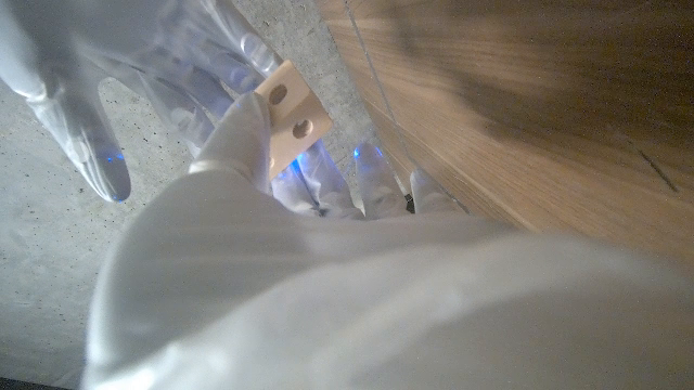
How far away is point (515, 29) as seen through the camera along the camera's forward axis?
0.134 meters

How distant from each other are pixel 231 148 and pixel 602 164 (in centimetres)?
18.4

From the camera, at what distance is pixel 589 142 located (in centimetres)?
13.0

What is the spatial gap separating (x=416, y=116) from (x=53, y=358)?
54.68 inches

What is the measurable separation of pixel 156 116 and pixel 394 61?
56.5 centimetres

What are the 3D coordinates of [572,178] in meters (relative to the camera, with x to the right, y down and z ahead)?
(0.147, -0.014, 0.154)

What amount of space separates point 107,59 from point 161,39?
0.031m

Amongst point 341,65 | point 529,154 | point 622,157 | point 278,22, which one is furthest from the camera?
point 341,65

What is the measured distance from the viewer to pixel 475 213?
1.135ft

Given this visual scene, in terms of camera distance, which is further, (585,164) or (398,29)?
(398,29)

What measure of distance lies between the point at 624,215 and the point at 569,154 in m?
0.040

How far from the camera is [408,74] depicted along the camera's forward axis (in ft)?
0.972

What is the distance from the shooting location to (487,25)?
14.9cm

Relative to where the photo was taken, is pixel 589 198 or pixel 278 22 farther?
pixel 278 22

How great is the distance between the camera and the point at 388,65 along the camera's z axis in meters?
0.341

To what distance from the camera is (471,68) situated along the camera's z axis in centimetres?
18.5

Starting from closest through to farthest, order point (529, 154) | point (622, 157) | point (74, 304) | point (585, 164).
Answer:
point (622, 157) < point (585, 164) < point (529, 154) < point (74, 304)

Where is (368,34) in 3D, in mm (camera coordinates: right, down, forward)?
(38, -221, 347)

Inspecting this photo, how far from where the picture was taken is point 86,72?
142 mm

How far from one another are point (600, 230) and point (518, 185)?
0.064 meters

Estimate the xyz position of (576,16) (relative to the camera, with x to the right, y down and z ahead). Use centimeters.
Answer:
(10.2, -7.4, 10.4)

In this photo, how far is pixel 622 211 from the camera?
134mm

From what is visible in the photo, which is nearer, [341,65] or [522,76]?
[522,76]
